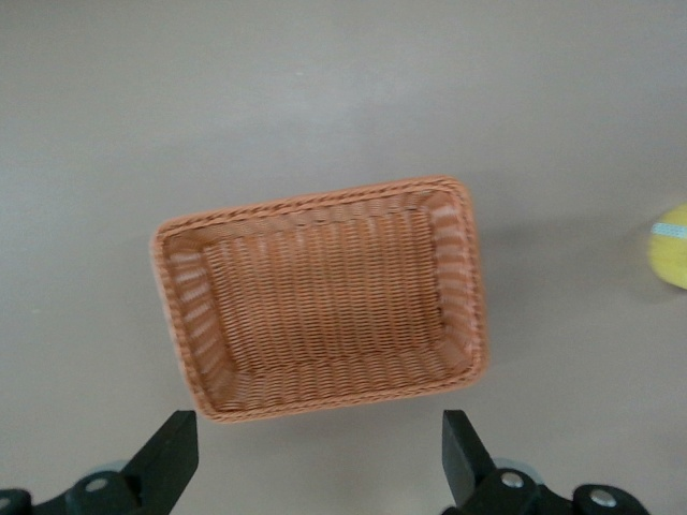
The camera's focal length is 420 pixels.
The spot at (158, 126) appears at a camera distance of 472 mm.
distance from the spot at (595, 44) to the spot at (580, 499) is roughly 522 mm
The camera is separated from the spot at (225, 259) by 498 mm.
As for the spot at (319, 473) and the spot at (349, 74), the farther away is the spot at (319, 473).
Between the spot at (147, 436) and the spot at (580, 499), the one that comes first in depth is the spot at (580, 499).
